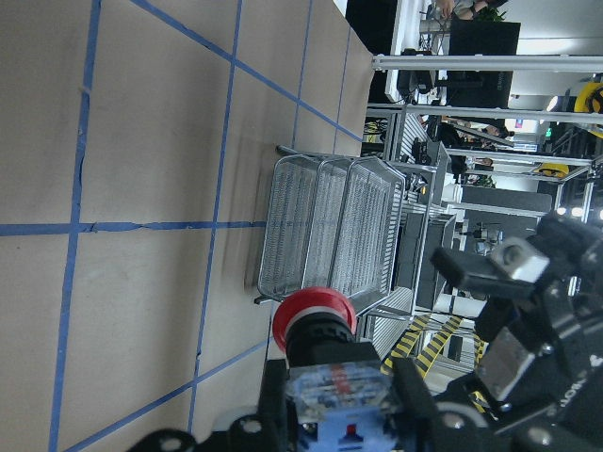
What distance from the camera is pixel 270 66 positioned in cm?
72.2

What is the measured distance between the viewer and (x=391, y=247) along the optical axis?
38.60 inches

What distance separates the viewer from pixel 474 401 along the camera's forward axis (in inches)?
8.72

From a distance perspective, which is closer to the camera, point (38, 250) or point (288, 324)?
point (288, 324)

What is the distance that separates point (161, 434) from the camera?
98 millimetres

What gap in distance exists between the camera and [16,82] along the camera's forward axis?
0.350 m

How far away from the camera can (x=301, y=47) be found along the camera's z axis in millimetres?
821

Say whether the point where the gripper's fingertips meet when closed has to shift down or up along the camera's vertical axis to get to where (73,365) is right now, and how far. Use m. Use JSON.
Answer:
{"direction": "down", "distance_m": 0.084}

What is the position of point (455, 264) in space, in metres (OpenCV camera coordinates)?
(0.069, 0.017, 0.201)

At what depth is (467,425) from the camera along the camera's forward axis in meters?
0.106

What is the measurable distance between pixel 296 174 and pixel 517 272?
24.53 inches

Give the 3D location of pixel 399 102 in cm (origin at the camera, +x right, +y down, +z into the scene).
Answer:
(41.7, -55.2, 192.1)

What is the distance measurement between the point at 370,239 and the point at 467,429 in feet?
2.590

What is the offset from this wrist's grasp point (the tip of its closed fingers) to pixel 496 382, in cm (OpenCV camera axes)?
(8.4, 2.0, 5.8)

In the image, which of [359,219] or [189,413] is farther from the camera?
[359,219]

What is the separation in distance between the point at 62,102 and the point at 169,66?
0.491ft

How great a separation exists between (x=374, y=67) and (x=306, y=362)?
123.6 centimetres

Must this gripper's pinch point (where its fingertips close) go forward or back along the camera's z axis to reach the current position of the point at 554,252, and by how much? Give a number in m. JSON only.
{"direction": "forward", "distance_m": 0.048}

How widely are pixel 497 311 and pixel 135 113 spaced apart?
0.407 m

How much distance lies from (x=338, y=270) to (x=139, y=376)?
362mm

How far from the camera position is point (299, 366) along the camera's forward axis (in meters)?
0.155

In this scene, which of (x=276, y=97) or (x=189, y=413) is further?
(x=276, y=97)

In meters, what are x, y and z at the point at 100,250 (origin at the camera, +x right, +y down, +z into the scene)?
(-0.212, 0.024, 0.455)

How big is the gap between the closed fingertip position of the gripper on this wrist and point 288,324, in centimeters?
3.7

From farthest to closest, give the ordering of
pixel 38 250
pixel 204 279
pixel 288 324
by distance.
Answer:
pixel 204 279 > pixel 38 250 > pixel 288 324

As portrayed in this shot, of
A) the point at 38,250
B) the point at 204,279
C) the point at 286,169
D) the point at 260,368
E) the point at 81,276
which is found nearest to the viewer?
the point at 38,250

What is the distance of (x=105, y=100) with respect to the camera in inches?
16.96
